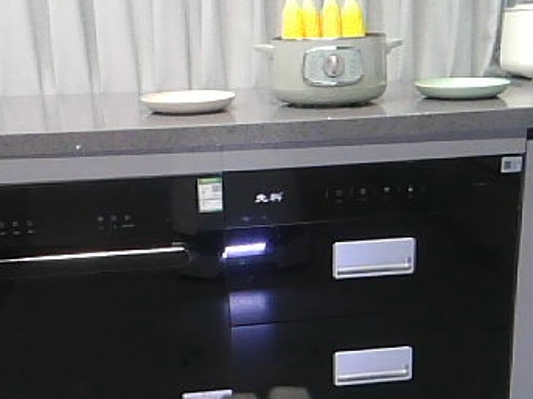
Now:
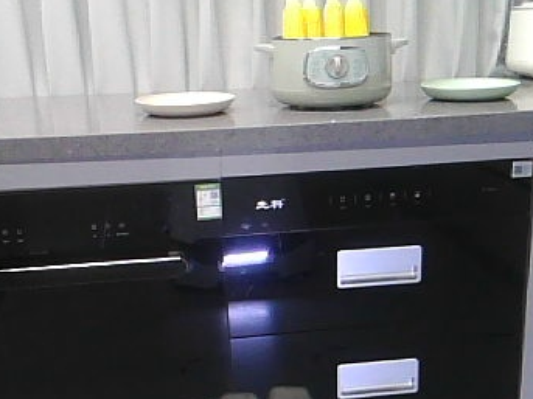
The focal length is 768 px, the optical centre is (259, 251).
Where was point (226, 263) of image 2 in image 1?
[226, 254]
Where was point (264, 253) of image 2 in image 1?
[263, 245]
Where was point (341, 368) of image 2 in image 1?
[337, 356]
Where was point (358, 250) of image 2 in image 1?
[353, 242]
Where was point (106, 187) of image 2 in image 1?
[112, 180]
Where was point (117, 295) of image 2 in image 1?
[122, 284]
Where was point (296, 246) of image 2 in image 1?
[293, 237]
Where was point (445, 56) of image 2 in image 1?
[440, 56]
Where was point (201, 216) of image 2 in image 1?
[202, 209]
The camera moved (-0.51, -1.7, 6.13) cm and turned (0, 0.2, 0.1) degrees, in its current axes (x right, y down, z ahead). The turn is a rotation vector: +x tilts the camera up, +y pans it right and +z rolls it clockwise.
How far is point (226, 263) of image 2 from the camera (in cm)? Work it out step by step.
Match in image 1: (226, 254)
Lens distortion: small
Corrected for the turn = (226, 254) rotated by (0, -0.2, -0.1) degrees = (223, 254)
Disparity in y = 254 − 263 = -9 px, too small to triangulate
Depth by eye ≈ 141.4 cm
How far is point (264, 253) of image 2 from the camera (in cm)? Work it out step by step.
Match in image 1: (263, 245)
Lens distortion: small
Corrected for the turn = (263, 245) rotated by (0, -0.2, -0.1) degrees = (260, 245)
Disparity in y = 245 − 253 = -8 px, too small to triangulate
Depth by eye ≈ 141.9 cm
